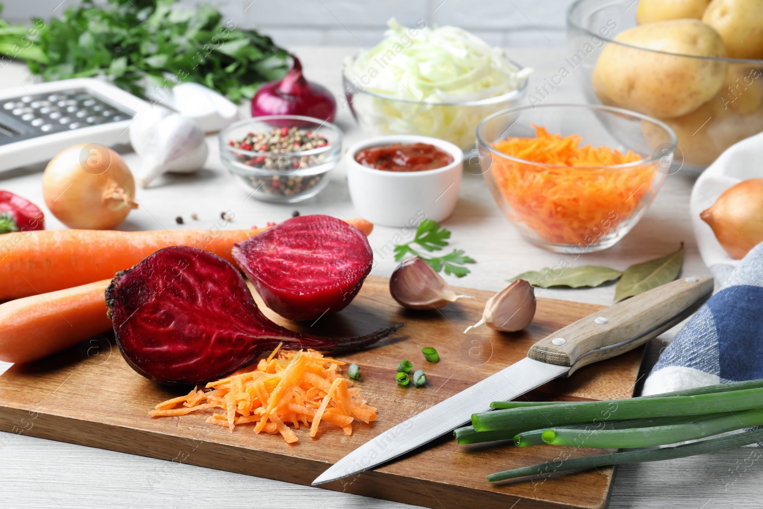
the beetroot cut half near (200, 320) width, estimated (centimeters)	6.3
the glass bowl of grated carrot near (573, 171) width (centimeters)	11.2
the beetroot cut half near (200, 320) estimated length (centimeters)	13.9
